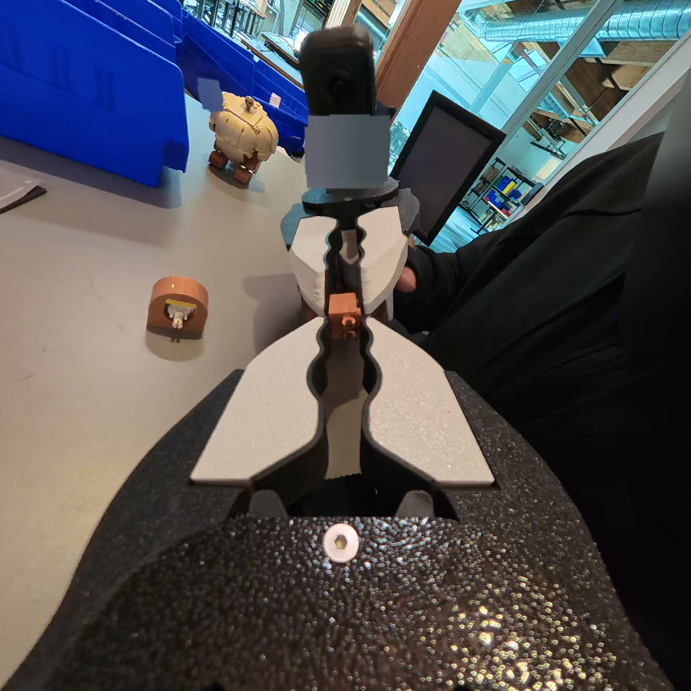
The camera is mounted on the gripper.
The spot at column 131, row 58 appears at a camera distance of 20.0cm.
The camera sees the grey table seen at column 75, row 392 at a depth of 14.0cm.
From the grey table seen at column 75, row 392 to the spot at column 159, row 320 it is 5.8cm.
From the viewpoint of this photo, the spot at column 690, row 482 is 14.8cm away.
From the lens, the spot at column 317, row 72 is about 17.3cm away.
